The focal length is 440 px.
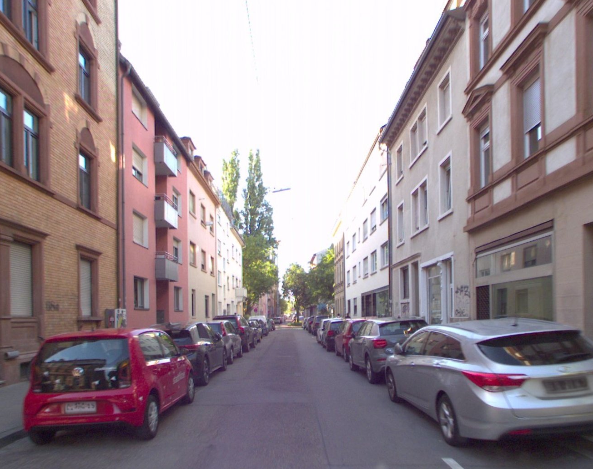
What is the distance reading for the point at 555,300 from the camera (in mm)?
9314

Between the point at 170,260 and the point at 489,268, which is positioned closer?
the point at 489,268

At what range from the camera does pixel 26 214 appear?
35.1ft

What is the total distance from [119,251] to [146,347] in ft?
37.3

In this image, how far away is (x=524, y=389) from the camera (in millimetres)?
4469

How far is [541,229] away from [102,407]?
951cm

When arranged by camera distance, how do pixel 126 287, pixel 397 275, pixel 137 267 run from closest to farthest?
1. pixel 126 287
2. pixel 137 267
3. pixel 397 275

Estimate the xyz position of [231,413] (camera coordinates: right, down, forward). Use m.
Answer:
(-1.09, 2.86, 6.78)

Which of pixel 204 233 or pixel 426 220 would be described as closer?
pixel 426 220

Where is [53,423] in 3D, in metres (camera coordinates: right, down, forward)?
(-3.04, 2.30, 5.07)

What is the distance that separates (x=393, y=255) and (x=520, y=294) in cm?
1271

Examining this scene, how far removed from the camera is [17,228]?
10.3 meters

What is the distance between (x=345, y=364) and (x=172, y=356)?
8.32 meters

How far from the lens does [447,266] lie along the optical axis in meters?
16.4

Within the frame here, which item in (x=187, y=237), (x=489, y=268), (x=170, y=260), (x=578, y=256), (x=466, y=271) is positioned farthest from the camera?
(x=187, y=237)

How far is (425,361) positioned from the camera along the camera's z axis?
6056 millimetres

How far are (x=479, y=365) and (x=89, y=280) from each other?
12950mm

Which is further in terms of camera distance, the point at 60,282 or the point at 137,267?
the point at 137,267

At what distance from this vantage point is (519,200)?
35.9 feet

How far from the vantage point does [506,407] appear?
175 inches

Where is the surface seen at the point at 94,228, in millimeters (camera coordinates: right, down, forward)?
(-6682, -156, 14587)

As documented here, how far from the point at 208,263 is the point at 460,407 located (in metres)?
30.3

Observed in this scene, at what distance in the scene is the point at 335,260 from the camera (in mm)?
54472
